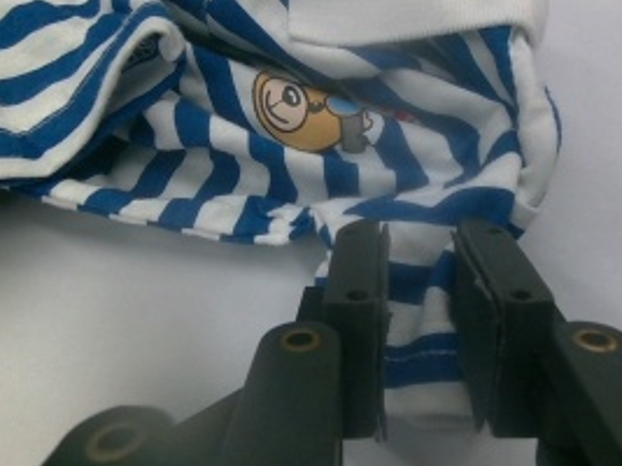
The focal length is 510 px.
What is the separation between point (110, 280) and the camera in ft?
0.436

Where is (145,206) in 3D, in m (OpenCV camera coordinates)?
(-0.039, -0.006, 0.125)

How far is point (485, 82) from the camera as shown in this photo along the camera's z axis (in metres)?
0.113

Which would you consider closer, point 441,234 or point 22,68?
point 441,234

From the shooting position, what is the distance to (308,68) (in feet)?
0.429

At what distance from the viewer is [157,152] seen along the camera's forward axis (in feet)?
0.446

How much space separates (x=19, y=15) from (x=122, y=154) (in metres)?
0.048

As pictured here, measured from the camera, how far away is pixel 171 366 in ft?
0.393

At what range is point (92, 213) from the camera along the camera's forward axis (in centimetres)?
13.4

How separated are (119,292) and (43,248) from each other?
27 mm

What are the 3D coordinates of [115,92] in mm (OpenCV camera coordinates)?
(-47, -35, 130)

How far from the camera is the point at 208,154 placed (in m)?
0.130

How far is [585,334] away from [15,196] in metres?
0.149

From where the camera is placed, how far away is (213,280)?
0.425 feet

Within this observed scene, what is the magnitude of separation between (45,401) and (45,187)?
0.047 metres

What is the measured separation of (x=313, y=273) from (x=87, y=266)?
6.3cm

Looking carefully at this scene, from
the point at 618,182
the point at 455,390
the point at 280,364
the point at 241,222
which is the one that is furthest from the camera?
the point at 618,182

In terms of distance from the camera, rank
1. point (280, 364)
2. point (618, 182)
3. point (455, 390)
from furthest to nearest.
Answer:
1. point (618, 182)
2. point (455, 390)
3. point (280, 364)

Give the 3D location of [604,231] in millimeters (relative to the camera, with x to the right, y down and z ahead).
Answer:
(80, 0, 128)

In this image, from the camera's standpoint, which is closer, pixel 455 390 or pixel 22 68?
pixel 455 390

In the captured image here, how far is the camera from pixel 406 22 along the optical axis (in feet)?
0.371

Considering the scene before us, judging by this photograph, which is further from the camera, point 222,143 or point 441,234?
point 222,143
